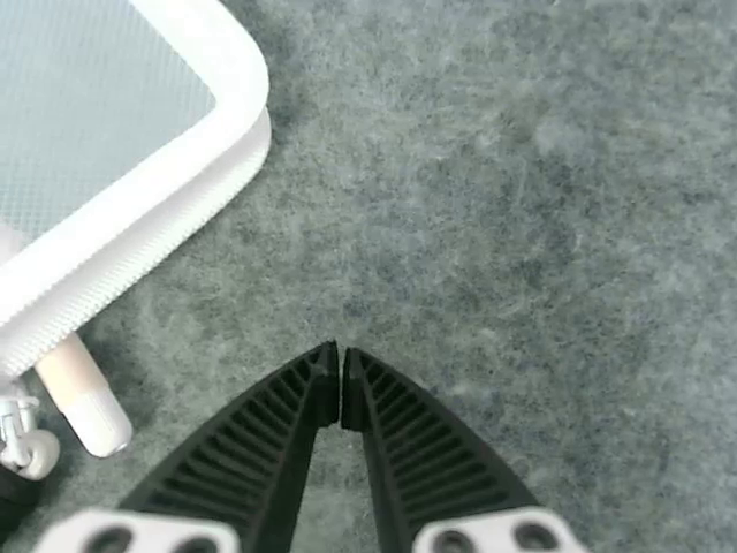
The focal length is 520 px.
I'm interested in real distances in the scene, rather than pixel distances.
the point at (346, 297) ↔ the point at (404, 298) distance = 1.6 cm
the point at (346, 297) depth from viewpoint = 14.2 cm
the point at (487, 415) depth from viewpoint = 13.7 cm
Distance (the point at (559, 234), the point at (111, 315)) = 12.6 cm
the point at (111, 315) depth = 14.6 cm
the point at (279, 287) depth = 14.4 cm
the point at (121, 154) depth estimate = 14.3 cm
